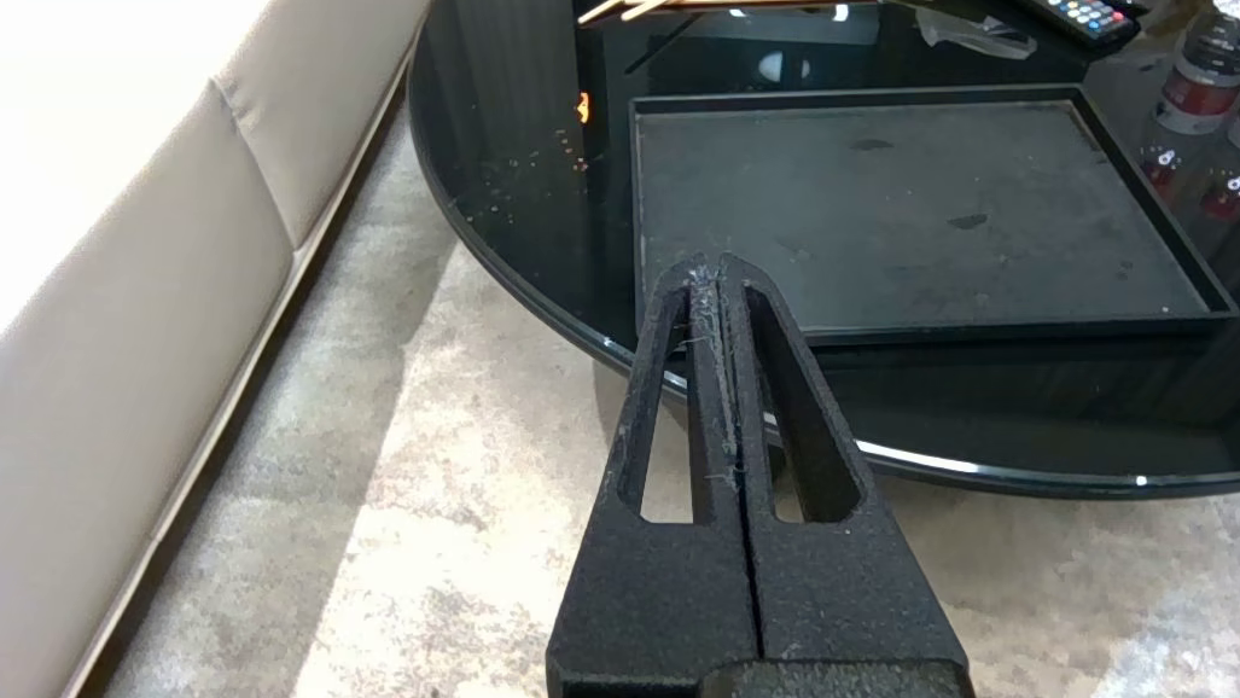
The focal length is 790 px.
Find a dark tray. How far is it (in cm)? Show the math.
Location: (948, 213)
Opposite edges: (635, 225), (1162, 207)
Size in pixels = √((1162 - 635)² + (225 - 207)²) = 527 px
Real size ≈ 35.6 cm
Depth = focal length × real size / size in pixels = 790 × 35.6 / 527 = 53.4 cm
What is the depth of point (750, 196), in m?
0.549
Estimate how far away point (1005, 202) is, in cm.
54.3
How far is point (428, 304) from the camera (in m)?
1.062
